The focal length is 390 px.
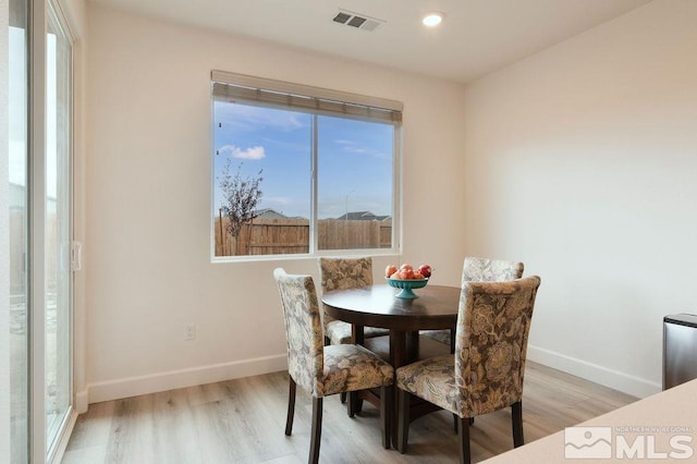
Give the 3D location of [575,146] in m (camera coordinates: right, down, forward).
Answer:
(1.85, -0.70, 3.21)

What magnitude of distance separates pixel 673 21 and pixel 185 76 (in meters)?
3.40

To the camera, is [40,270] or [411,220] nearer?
[40,270]

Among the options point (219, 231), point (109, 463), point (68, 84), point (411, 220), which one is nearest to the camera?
point (109, 463)

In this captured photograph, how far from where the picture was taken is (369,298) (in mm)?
2369

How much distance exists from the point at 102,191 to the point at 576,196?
3.59 m

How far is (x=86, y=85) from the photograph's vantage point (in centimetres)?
264

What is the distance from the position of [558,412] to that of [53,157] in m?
3.37

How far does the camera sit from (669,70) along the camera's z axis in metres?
2.62

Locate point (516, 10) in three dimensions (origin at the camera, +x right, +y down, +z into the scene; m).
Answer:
(1.18, -1.56, 2.76)

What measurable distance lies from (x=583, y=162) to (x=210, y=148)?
9.73ft

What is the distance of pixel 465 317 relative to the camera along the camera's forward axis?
1.72 m

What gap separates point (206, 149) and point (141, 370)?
1702mm

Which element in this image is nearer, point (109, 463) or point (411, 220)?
point (109, 463)

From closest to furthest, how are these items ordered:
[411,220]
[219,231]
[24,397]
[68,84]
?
[24,397], [68,84], [219,231], [411,220]

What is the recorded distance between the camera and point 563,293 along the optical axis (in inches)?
131

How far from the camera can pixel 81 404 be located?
99.8 inches

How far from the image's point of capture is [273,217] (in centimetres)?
342

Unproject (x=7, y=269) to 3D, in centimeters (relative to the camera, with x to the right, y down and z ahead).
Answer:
(-106, 12, 122)

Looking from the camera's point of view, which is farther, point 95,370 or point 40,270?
point 95,370

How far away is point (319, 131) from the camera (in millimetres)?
3598

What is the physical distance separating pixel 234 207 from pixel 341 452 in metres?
2.03

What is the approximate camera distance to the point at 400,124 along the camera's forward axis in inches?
154
